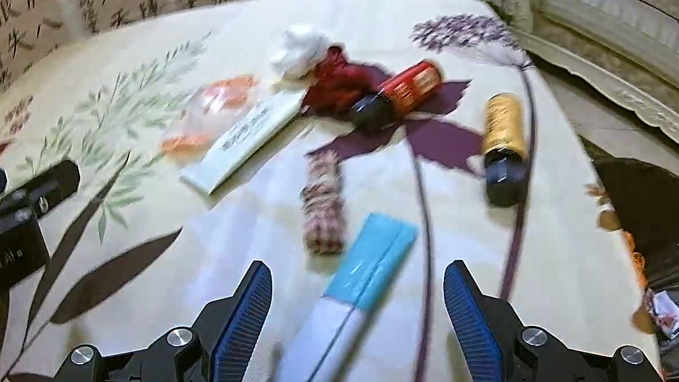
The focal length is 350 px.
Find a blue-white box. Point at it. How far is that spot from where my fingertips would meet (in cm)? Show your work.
Where the fingertips would meet: at (361, 278), depth ≈ 12.9 cm
Blue-white box: at (352, 315), depth ≈ 12.5 cm
Forward = object depth - fingertip depth = 12.5 - 12.9 = -0.4 cm
Right of the fingertips ≈ -0.3 cm
Down from the fingertips ≈ 1.4 cm
Distance = √(forward² + right² + down²) = √((-0.4)² + (-0.3)² + 1.4²) = 1.5 cm
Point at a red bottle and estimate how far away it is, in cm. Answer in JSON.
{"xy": [409, 92], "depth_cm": 20.9}
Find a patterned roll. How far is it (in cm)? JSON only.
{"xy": [322, 206], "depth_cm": 15.7}
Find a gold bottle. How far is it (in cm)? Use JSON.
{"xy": [502, 138], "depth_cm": 17.0}
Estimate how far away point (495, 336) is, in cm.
7.7
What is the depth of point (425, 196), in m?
0.17
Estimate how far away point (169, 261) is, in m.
0.15
